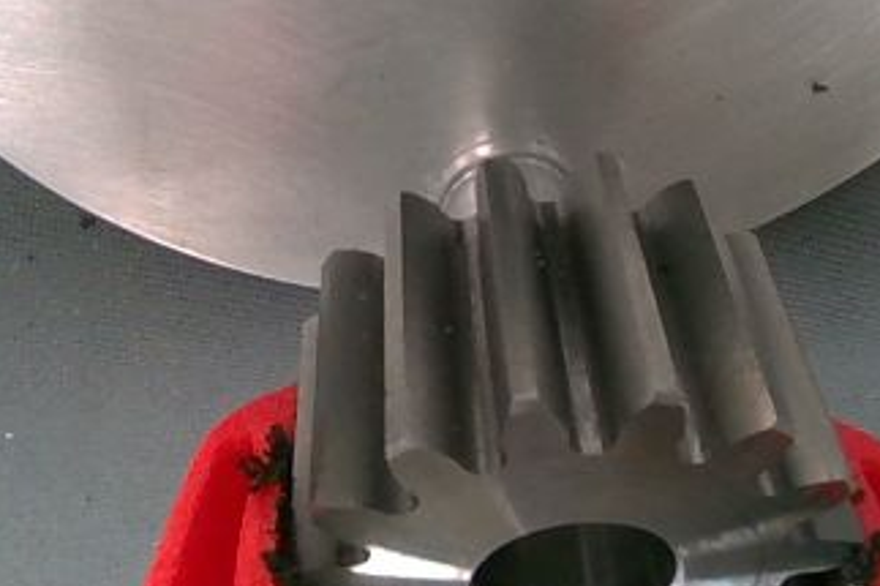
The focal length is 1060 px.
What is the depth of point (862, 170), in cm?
13.3
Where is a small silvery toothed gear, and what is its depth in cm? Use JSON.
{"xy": [576, 475], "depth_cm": 7.1}
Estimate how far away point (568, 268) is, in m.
0.08
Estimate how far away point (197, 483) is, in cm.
8.2
